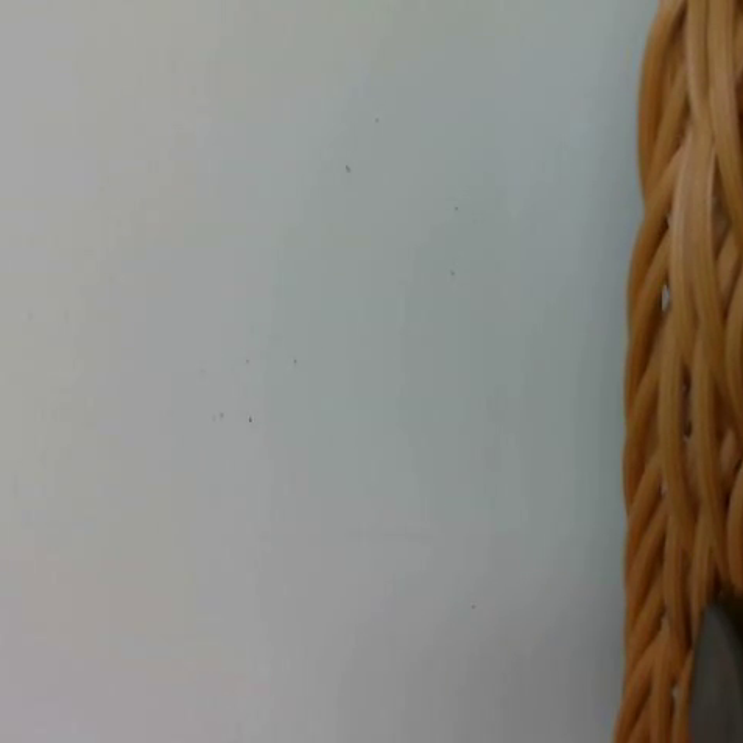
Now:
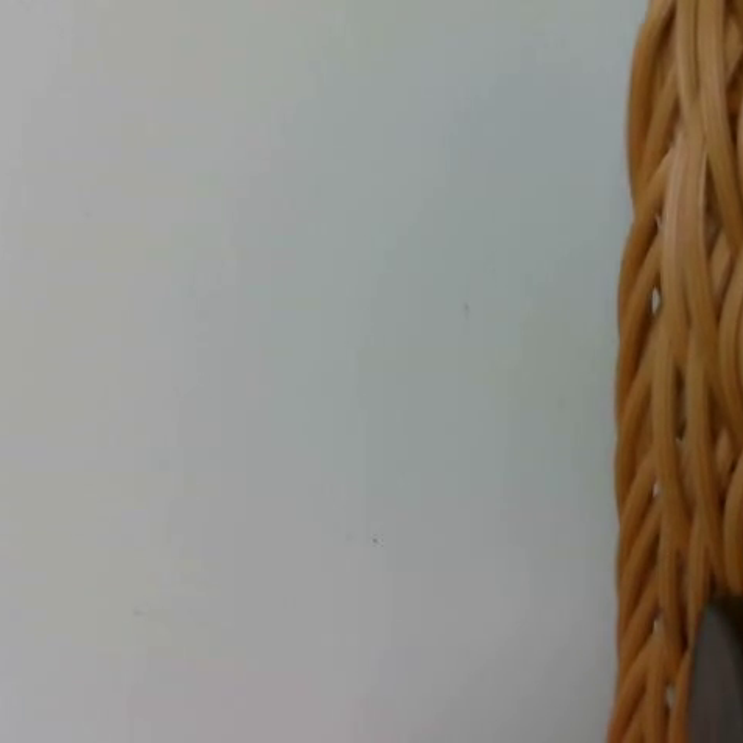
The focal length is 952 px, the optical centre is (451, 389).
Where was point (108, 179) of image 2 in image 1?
out of view
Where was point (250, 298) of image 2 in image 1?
[93, 152]
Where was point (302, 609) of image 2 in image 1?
[170, 493]
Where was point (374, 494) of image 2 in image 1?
[245, 371]
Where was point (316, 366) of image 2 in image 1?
[174, 231]
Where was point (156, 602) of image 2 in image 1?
[3, 486]
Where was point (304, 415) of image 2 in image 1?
[162, 284]
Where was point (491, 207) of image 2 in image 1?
[366, 59]
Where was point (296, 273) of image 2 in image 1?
[146, 125]
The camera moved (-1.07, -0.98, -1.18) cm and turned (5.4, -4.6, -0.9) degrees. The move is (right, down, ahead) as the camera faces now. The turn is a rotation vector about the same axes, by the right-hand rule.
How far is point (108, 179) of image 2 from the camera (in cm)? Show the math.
Same point in image 1: out of view, so can't triangulate
Estimated depth ≈ 20.6 cm
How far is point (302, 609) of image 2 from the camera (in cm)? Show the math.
Same point in image 1: (170, 493)
Lens distortion: small
With the camera's turn undone = (170, 493) rotated by (-5.4, 4.6, 0.9) degrees = (246, 578)
Parallax in x = 246 - 302 = -56 px
Pixels from centre = 246 - 451 = -205 px
Depth = (focal length · move right - pixels from centre · move ahead) / parallax = (952 · (-1.07) - (-205) · (-1.18)) / (-56) = (-1018.64 - 241.9) / (-56) = -1260.54 / (-56) = 22.5 cm
